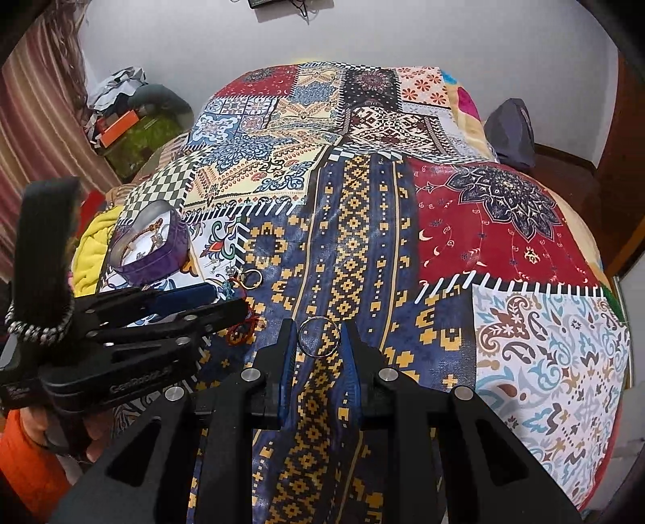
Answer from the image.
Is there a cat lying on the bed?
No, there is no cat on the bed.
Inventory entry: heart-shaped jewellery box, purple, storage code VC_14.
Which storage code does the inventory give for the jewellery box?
VC_14
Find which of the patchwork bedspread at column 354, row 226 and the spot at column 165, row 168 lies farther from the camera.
the spot at column 165, row 168
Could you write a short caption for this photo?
Black robotic grippers reach over a bed covered with a colourful patchwork spread.
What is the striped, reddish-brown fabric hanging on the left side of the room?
It is a curtain.
